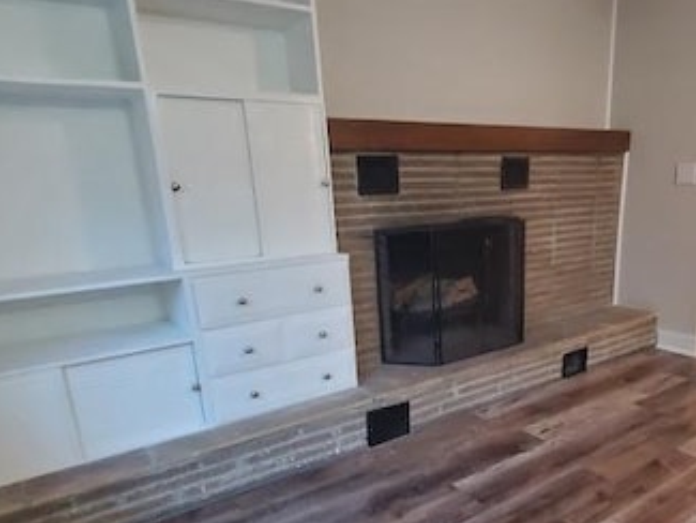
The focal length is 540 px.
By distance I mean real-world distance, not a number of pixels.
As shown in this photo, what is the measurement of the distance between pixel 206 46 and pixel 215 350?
1.23 metres

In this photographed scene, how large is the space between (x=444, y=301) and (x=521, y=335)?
58cm

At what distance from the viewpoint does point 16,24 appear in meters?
2.15

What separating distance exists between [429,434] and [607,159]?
88.5 inches

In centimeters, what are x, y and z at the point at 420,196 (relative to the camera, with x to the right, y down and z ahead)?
(40, -31, 285)

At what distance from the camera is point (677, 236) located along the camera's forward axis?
3.21 m

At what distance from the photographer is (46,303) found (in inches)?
88.5

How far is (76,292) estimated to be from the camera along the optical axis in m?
2.07

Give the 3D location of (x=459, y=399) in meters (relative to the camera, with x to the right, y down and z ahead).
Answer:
(0.57, 0.70, 2.59)

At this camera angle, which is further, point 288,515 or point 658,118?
point 658,118

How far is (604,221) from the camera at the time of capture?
352cm

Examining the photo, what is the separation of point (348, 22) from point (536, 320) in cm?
199

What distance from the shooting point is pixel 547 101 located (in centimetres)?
336

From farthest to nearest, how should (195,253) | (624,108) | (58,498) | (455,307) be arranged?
(624,108), (455,307), (195,253), (58,498)

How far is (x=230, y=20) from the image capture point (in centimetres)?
245

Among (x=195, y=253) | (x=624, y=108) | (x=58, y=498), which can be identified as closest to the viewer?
(x=58, y=498)

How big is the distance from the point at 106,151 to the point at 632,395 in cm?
264

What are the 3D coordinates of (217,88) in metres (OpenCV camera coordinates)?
(-0.45, -0.60, 2.19)

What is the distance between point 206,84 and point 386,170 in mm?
854

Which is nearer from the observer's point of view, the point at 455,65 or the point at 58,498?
the point at 58,498

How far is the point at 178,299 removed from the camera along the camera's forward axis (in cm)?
220

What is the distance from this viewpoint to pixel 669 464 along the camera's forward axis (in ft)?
6.32
